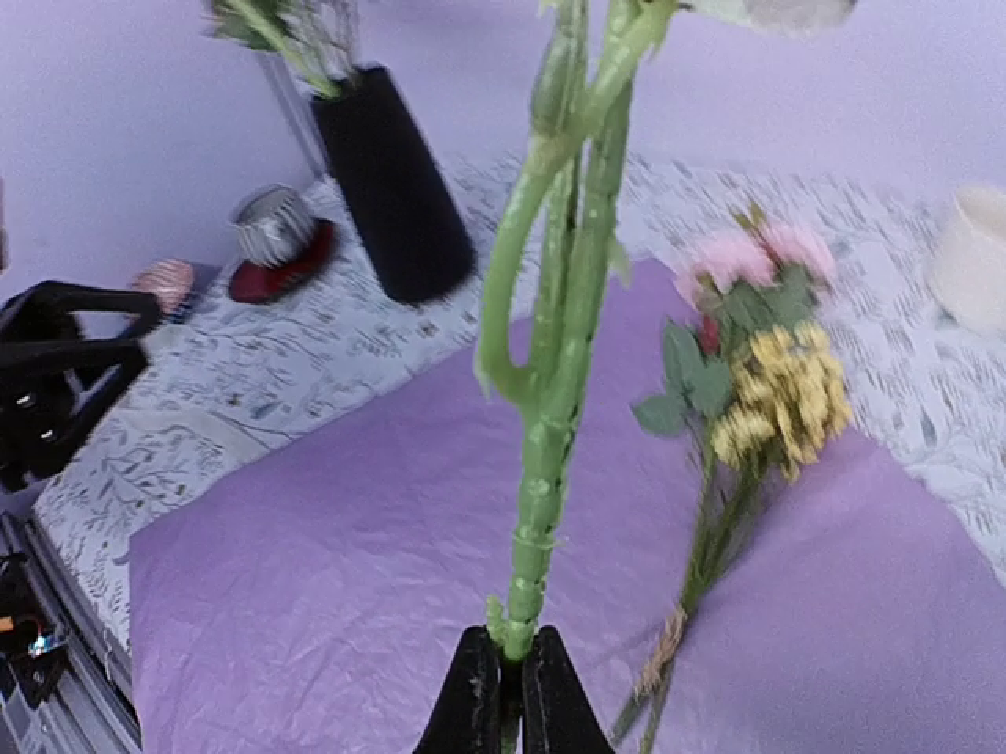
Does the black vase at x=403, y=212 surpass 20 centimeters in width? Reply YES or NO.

NO

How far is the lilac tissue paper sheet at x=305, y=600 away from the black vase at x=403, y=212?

12.2 inches

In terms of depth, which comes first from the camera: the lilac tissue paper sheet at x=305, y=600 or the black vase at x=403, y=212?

the lilac tissue paper sheet

